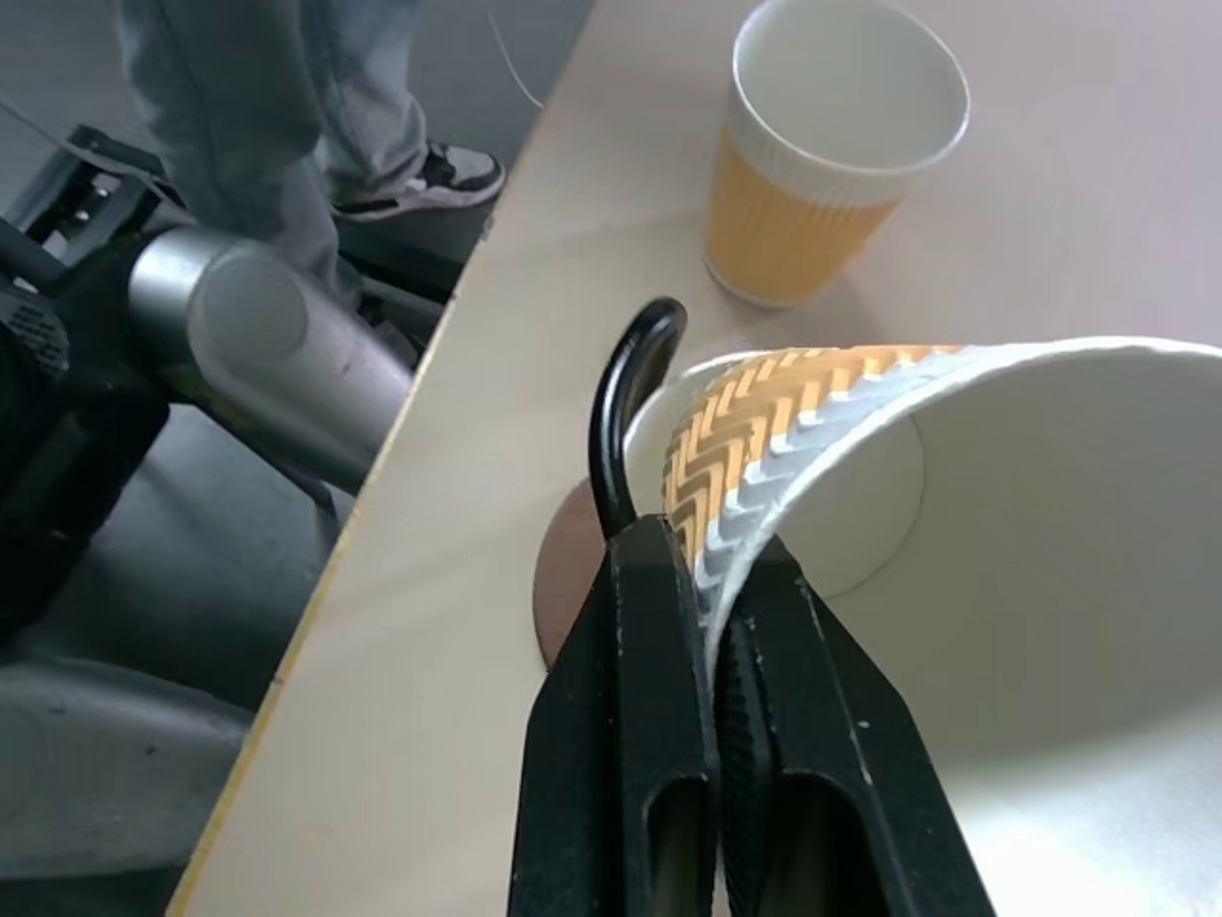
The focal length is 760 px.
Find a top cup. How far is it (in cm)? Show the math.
Location: (846, 106)
Edges: (722, 138), (924, 169)
Size in the image = √((924 - 722)² + (169 - 138)²) = 204 px
Real size ≈ 6.0 cm
Depth = focal length × real size / size in the image = 760 × 6.0 / 204 = 22.4 cm
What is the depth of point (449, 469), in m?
0.256
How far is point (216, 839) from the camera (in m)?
0.213
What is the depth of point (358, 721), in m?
0.227
